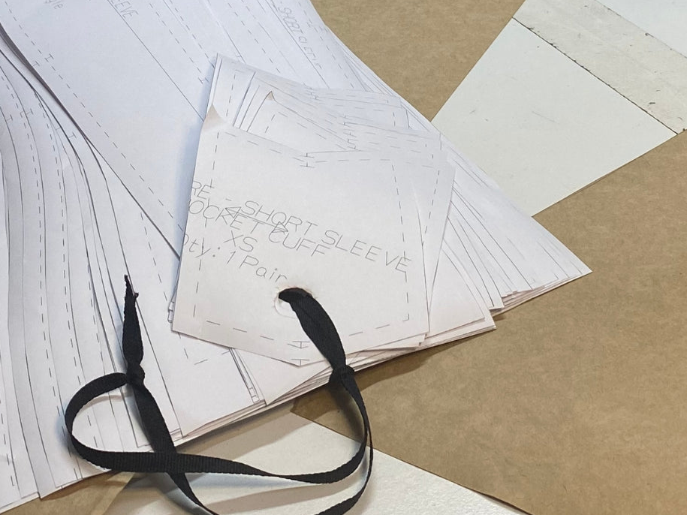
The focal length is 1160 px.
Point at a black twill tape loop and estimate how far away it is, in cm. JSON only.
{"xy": [216, 465], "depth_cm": 57.3}
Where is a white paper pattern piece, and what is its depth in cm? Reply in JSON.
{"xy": [302, 245], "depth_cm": 62.9}
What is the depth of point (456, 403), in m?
0.620
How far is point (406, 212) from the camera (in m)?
0.655
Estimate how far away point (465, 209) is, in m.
0.683
